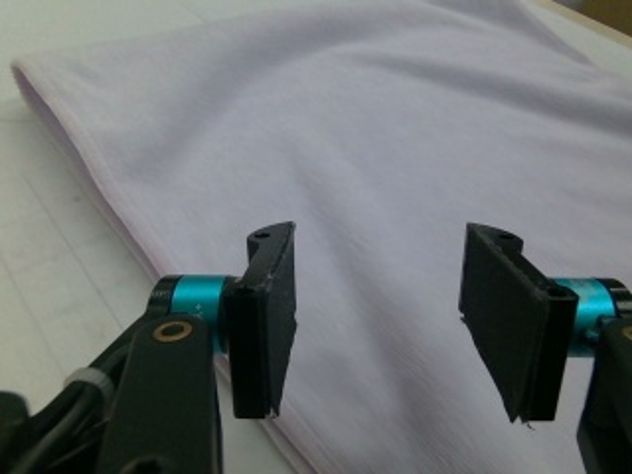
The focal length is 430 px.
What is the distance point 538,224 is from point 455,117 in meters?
0.086

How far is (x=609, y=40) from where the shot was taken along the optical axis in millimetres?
383

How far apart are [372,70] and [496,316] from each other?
0.220m

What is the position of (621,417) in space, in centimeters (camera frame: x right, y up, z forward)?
(4.4, -2.6, 5.9)

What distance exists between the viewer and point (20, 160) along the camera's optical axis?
0.613 ft

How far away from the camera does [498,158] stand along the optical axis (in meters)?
0.233

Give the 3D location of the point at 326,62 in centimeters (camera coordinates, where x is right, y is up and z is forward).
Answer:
(0.7, 10.8, 26.3)

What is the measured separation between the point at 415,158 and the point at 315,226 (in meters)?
0.075

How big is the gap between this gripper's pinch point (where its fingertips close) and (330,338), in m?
0.048

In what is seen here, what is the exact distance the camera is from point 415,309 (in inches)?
6.32

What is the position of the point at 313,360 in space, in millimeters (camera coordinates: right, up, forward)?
(-1, -41, 144)

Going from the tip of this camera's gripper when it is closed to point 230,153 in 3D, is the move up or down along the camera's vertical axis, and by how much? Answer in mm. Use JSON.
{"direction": "up", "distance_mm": 46}

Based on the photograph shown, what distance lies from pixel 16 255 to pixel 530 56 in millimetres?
355

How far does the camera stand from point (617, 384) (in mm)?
61

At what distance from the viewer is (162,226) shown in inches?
6.55

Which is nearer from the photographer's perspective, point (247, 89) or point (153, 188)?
point (153, 188)

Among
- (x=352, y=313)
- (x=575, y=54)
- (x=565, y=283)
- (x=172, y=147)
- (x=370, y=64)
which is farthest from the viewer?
(x=575, y=54)

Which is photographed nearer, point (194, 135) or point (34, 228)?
point (34, 228)

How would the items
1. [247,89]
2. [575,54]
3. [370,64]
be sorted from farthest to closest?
[575,54]
[370,64]
[247,89]

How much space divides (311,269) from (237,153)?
70 mm

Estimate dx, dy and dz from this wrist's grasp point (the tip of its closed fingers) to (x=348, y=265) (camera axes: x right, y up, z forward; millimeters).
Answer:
(-2, -4, 57)

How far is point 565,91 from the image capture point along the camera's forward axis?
0.943 ft

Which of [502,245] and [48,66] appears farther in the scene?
[48,66]

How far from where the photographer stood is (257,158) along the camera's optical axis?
201mm

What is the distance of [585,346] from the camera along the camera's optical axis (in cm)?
7.4

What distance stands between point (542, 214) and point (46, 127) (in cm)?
23.7

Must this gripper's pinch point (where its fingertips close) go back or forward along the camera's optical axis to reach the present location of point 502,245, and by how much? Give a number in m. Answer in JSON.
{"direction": "back", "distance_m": 0.024}
